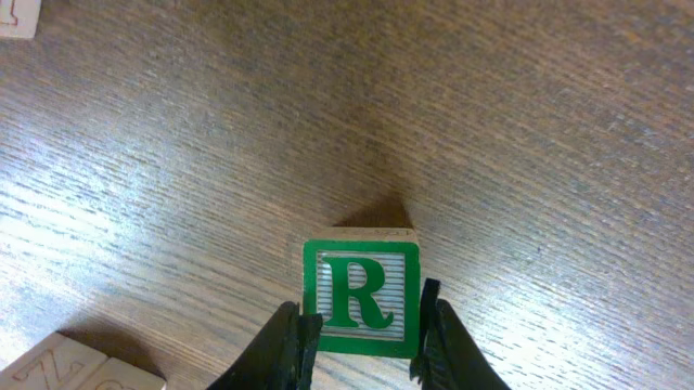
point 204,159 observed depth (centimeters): 12.0
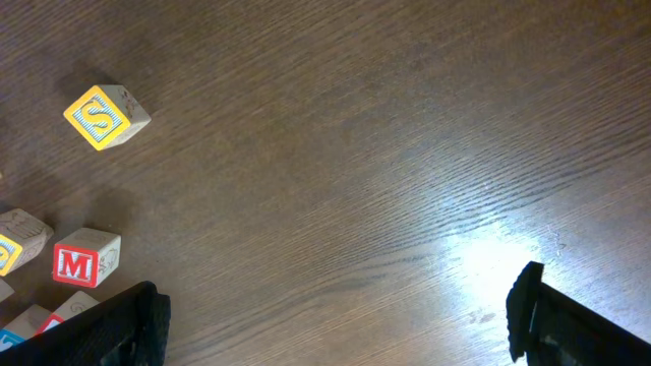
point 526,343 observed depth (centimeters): 8.5
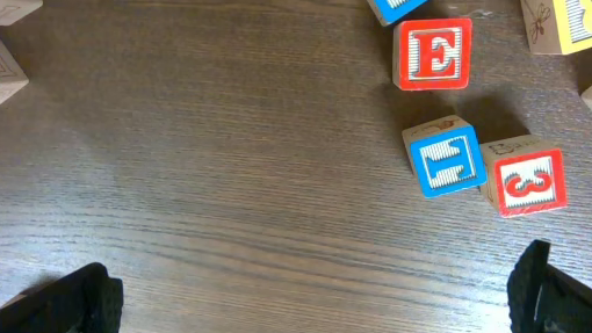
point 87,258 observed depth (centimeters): 26.2
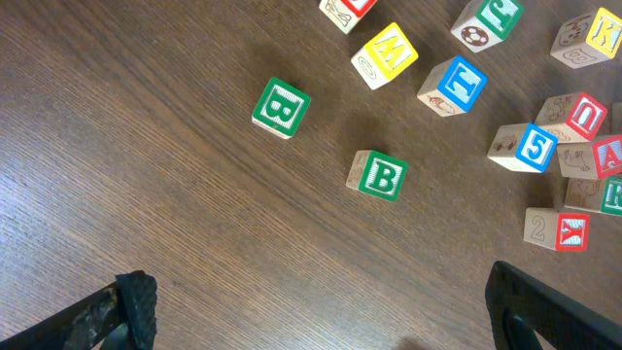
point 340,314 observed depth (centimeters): 25.4
